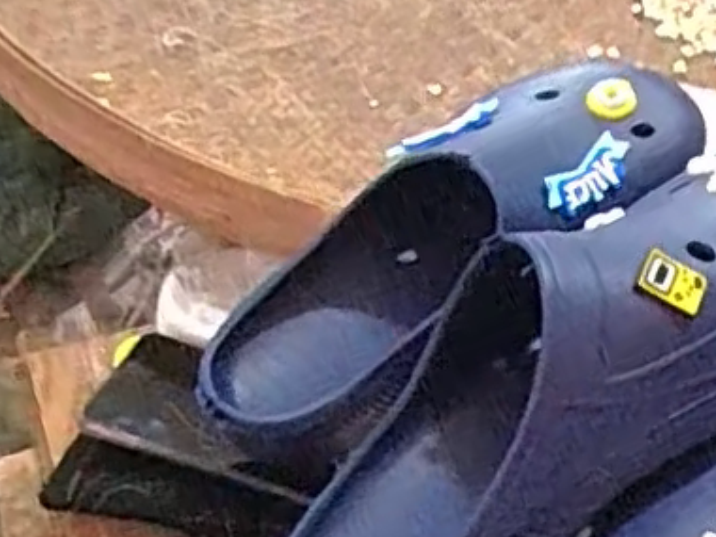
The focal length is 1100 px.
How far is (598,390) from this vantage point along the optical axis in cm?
40.7

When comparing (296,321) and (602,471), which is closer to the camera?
(602,471)

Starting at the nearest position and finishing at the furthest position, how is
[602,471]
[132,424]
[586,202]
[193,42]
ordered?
1. [602,471]
2. [586,202]
3. [132,424]
4. [193,42]

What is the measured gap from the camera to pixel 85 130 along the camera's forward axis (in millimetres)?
683

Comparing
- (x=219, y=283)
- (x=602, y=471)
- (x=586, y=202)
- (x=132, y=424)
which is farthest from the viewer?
(x=219, y=283)

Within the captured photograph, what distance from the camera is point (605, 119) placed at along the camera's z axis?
0.532 m

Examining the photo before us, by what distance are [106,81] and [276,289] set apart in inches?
13.56

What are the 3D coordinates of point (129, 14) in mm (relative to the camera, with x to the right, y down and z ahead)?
(-180, -202, 889)

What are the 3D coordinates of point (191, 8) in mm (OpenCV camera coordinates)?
(-133, -210, 899)

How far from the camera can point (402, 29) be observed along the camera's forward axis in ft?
2.884

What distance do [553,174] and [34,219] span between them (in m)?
1.162

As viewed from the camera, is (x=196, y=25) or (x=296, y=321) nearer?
(x=296, y=321)

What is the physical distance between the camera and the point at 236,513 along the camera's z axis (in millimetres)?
556

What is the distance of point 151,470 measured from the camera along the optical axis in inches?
22.30

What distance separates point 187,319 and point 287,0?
0.360 metres

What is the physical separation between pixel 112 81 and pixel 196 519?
37.5cm

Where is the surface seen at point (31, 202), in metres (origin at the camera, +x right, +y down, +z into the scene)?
(-0.432, -0.088, 1.512)

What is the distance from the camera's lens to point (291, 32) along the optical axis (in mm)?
873

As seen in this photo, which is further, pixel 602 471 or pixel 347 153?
pixel 347 153

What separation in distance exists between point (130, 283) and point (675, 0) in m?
0.514

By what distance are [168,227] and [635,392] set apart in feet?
1.380

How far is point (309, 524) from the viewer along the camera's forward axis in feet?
1.512

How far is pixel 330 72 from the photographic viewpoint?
0.841 metres
